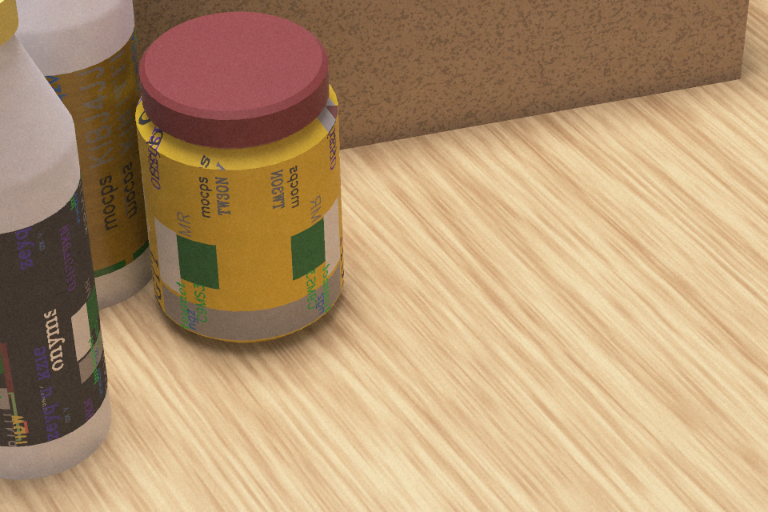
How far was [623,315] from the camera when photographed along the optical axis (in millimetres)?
757

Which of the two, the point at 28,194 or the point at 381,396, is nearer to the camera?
the point at 28,194

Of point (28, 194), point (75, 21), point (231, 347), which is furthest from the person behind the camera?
point (231, 347)

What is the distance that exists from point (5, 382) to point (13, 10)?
12.5 cm

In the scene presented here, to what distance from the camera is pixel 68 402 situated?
2.248 feet

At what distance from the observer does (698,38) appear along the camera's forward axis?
0.85m

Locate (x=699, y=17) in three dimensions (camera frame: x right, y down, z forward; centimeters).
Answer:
(12.4, -9.4, 84.4)

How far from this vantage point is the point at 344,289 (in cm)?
77.0

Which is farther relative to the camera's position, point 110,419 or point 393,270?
point 393,270

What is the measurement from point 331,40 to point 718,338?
0.18m

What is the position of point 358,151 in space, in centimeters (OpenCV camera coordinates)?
(-1.0, -4.1, 83.5)

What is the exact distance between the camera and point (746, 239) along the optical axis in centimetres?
78.9

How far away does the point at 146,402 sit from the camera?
0.73 meters

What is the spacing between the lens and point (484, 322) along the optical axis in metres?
0.76

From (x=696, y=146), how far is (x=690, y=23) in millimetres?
50

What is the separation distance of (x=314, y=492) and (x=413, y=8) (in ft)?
0.68

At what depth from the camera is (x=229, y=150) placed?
2.277 feet
